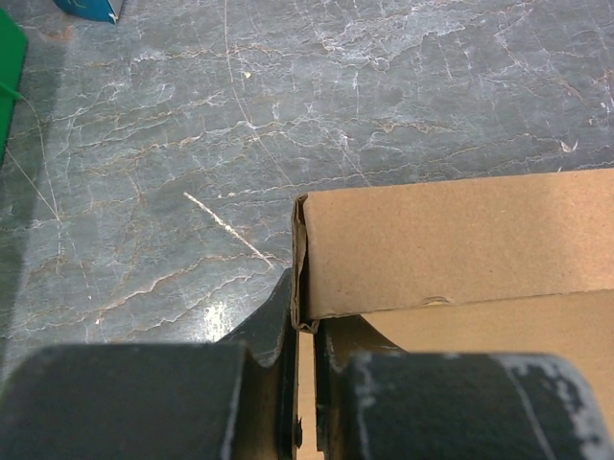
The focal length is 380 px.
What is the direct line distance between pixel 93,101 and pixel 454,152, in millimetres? about 228 millimetres
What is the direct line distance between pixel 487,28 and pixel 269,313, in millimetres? about 257 millimetres
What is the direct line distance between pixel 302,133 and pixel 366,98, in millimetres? about 48 millimetres
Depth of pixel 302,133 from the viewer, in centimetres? about 23.4 centimetres
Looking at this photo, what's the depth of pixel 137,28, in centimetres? about 24.2 centimetres
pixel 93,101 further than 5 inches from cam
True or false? true
